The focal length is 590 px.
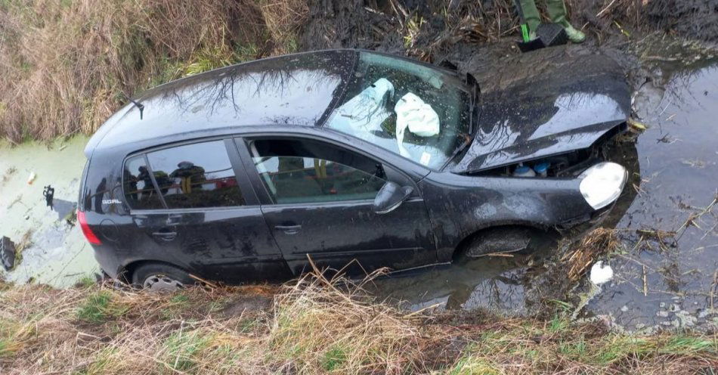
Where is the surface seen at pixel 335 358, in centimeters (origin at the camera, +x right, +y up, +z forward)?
(-14, -98, 337)

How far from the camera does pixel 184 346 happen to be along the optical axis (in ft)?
11.8

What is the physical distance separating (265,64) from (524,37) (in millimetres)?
2672

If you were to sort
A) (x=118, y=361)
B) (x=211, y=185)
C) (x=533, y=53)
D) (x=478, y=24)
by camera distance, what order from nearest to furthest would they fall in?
(x=118, y=361)
(x=211, y=185)
(x=533, y=53)
(x=478, y=24)

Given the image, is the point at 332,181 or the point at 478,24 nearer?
the point at 332,181

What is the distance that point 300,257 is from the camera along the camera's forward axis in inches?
170

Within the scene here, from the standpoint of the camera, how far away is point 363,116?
13.3 ft

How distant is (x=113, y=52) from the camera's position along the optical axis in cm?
775

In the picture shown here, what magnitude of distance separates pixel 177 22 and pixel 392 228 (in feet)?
16.6

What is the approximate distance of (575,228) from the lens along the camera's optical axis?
12.9ft

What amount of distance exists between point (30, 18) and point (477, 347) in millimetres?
8986

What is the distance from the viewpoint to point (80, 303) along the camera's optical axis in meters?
4.56

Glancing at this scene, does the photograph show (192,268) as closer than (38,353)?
No

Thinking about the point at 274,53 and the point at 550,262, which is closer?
the point at 550,262

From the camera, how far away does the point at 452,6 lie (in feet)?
21.1

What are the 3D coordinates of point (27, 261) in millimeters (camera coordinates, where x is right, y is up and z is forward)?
(-3507, -788, 6230)

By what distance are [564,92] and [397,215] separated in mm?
1439

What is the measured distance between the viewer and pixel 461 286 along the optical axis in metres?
4.16

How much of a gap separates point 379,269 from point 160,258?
68.4 inches

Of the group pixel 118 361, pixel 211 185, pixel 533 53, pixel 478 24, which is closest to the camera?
pixel 118 361

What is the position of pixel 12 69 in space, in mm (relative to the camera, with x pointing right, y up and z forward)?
(-5164, 1763, 8773)

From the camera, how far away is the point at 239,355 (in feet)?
11.4

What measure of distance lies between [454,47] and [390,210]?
3.23 m
